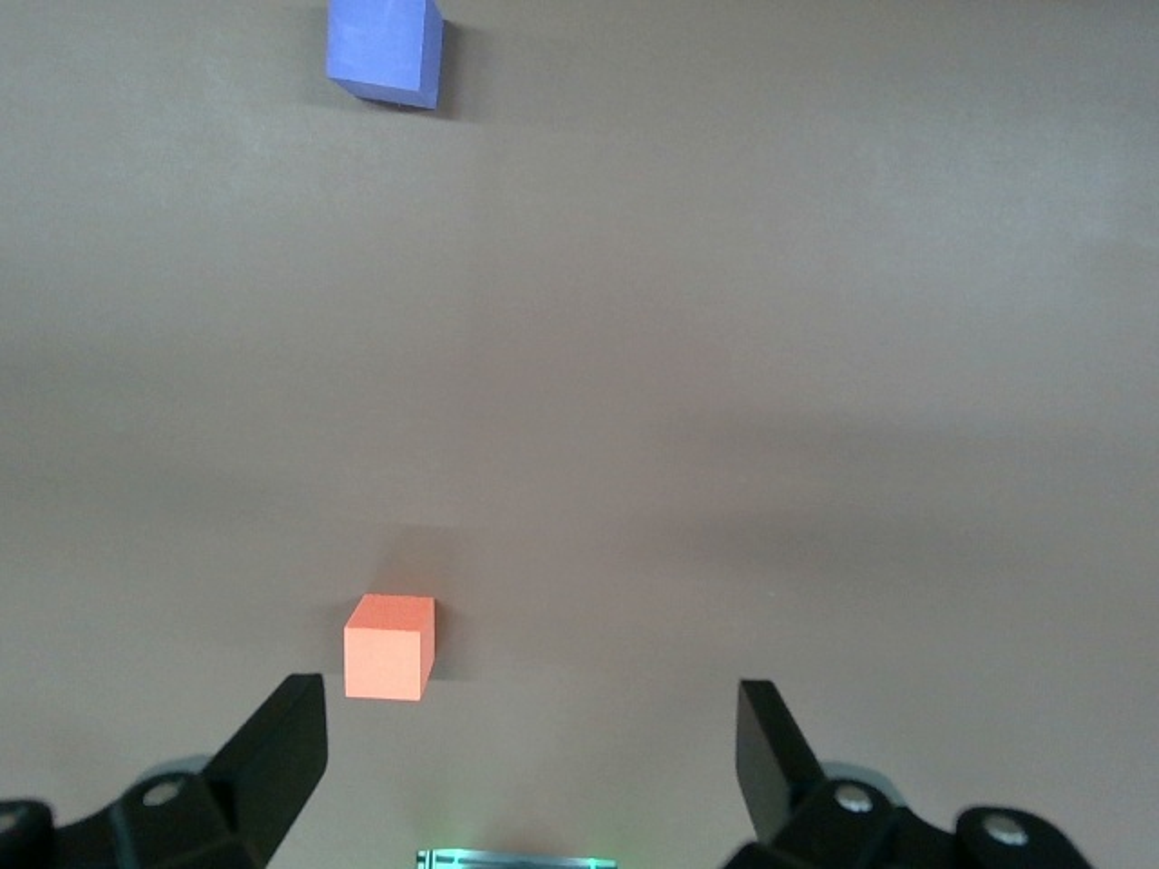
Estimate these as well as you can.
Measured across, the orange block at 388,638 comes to 7.0 cm.
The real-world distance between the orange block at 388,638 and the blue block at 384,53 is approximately 41.7 cm.
